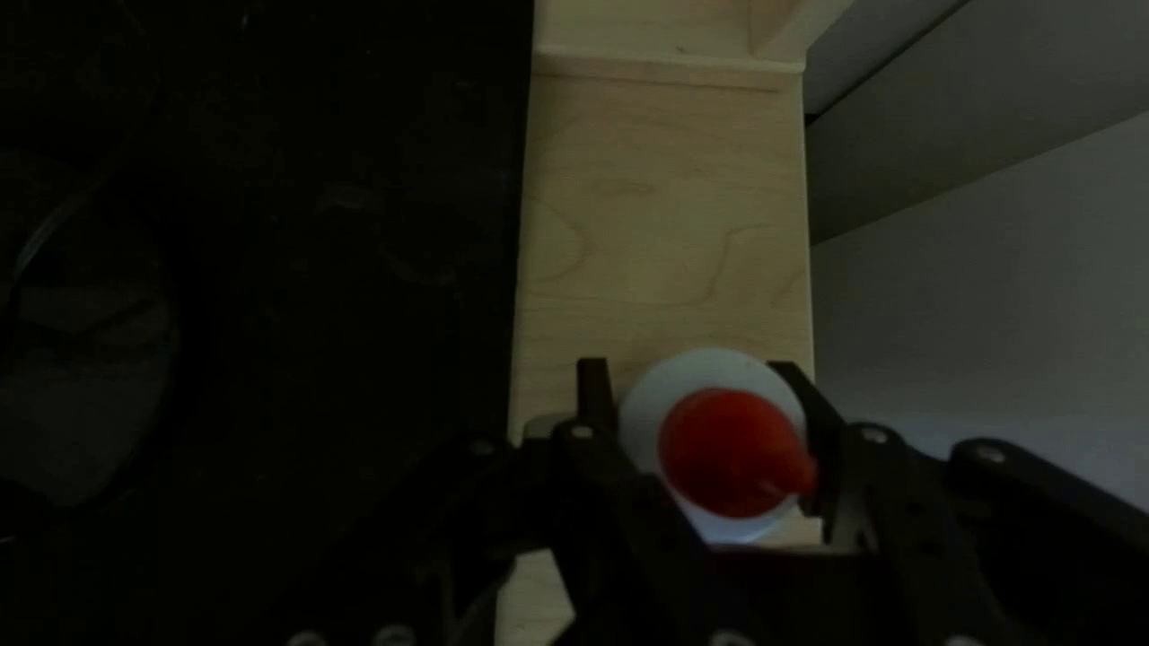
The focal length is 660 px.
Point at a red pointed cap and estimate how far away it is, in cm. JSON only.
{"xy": [719, 449], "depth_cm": 12.1}
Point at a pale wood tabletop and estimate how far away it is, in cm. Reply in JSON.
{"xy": [664, 223], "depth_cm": 24.2}
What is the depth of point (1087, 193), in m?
0.48
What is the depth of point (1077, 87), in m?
0.54
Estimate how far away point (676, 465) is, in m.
0.13
